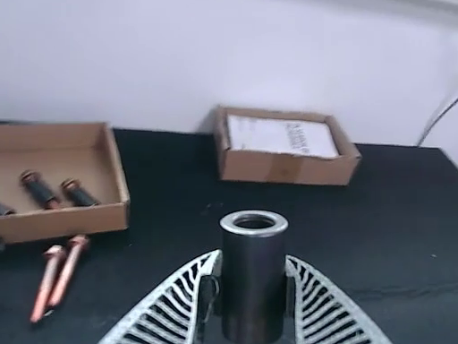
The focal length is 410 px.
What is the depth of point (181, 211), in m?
0.486
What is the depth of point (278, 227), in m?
0.124
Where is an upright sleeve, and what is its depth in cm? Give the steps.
Position in the image: (253, 285)
Opposite edges: (220, 277), (285, 279)
Apparent size = √((285 − 220)² + (279 − 277)²) = 65 px
Physical size ≈ 2.0 cm
Depth = focal length × physical size ÷ apparent size = 410 × 2.0 ÷ 65 = 12.6 cm
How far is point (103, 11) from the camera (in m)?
0.477
